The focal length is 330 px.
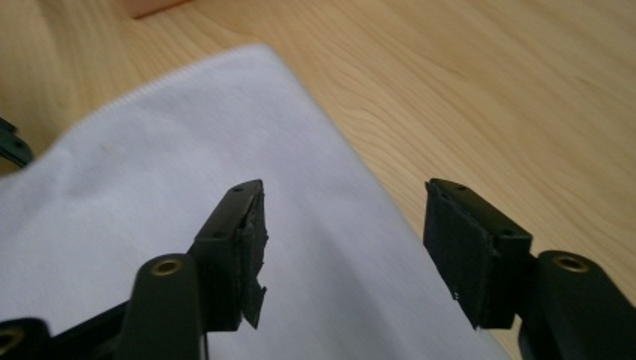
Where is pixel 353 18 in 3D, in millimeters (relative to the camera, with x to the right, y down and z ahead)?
(27, -120, 241)

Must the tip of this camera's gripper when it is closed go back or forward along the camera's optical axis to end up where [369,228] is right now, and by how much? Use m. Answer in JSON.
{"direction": "forward", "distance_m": 0.054}

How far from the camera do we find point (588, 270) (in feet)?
0.20

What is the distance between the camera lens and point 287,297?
15.2cm

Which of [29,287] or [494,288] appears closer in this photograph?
[494,288]

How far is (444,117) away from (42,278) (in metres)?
0.23

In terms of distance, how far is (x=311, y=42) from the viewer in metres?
0.23

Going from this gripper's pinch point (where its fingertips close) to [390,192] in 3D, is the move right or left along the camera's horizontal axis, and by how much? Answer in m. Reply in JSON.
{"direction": "right", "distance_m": 0.030}

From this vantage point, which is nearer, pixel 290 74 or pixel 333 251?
pixel 333 251

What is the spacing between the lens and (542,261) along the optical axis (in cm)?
6.5

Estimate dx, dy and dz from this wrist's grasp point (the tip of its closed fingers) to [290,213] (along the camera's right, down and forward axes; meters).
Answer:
(-0.023, 0.011, 0.058)

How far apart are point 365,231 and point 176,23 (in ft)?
0.68

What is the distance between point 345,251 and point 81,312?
0.407 ft

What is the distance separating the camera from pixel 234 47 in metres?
0.23

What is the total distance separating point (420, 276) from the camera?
15.5cm

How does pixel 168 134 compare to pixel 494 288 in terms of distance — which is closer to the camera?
pixel 494 288

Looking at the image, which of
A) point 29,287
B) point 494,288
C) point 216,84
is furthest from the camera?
point 216,84

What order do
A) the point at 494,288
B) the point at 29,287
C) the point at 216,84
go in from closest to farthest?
the point at 494,288 < the point at 29,287 < the point at 216,84

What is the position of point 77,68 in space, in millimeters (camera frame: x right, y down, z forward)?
(-164, -76, 221)

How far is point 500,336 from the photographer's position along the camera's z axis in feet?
0.46

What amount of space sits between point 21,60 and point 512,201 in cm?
32.6

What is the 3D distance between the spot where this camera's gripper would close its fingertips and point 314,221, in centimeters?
5.9

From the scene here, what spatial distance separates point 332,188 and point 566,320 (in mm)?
129

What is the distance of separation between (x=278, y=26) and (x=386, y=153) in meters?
0.13

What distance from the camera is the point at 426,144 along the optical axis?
188 millimetres

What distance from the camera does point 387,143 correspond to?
7.45 inches

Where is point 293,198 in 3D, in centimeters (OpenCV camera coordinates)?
(-1.3, 1.0, 17.4)
